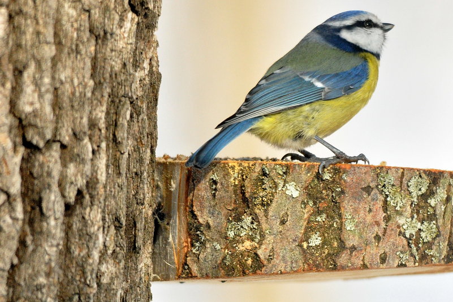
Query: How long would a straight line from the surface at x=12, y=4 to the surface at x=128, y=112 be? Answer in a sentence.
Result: The distance from the surface at x=12, y=4 to the surface at x=128, y=112 is 57 mm.
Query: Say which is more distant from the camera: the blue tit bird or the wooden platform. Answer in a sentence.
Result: Looking at the blue tit bird and the wooden platform, the one further back is the blue tit bird.
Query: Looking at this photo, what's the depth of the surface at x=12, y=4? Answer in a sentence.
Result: The range from the camera to the surface at x=12, y=4 is 327 mm.
